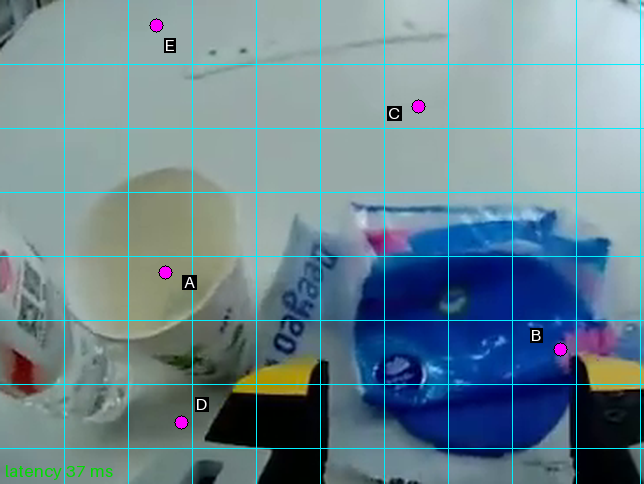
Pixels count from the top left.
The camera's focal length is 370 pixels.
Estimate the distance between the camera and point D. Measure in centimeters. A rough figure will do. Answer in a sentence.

It's roughly 16 cm from the lens.

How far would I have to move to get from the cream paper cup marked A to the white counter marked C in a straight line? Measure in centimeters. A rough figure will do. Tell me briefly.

approx 24 cm

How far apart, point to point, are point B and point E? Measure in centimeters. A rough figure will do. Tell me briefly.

Close to 54 cm.

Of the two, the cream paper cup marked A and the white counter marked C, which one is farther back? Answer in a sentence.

It would be the white counter.

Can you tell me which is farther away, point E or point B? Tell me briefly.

Point E.

